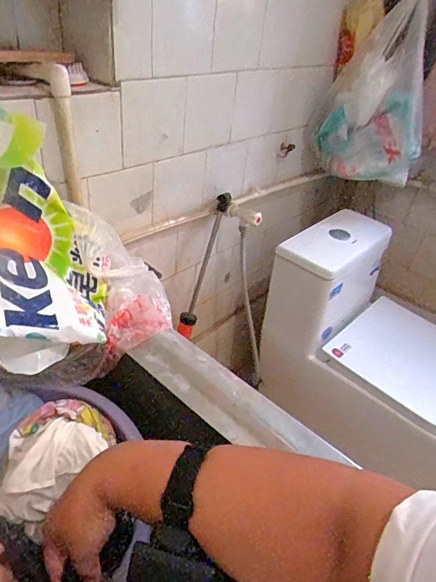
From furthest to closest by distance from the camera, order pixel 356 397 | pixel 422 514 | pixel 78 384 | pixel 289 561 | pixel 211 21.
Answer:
pixel 356 397, pixel 211 21, pixel 78 384, pixel 289 561, pixel 422 514

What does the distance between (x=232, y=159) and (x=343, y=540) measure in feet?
2.559

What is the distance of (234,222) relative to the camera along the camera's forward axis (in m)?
1.015

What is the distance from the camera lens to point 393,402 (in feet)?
3.137

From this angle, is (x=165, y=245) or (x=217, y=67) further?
(x=165, y=245)

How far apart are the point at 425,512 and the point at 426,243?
117.5 cm

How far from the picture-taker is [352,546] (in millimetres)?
321

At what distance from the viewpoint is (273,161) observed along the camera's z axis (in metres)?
1.027

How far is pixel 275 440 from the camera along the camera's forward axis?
0.455 meters

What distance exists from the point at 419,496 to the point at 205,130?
728 mm

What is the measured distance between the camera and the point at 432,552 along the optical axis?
9.80 inches

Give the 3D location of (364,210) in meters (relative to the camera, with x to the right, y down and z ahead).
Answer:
(0.413, -0.227, 1.152)

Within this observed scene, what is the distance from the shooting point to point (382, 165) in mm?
963

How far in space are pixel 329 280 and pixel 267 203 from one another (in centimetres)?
28.9

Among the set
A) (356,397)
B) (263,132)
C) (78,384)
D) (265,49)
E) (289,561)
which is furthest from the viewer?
(356,397)

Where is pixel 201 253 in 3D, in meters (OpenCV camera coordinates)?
(-0.040, -0.091, 0.996)

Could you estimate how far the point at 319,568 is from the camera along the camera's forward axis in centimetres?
32.0

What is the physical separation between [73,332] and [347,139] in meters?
0.772

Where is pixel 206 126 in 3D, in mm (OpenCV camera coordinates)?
(-24, -333, 819)

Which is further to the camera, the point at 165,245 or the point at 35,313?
the point at 165,245

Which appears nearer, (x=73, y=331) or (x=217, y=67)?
(x=73, y=331)

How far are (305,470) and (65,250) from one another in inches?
16.45

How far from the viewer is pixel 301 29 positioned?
2.827 ft
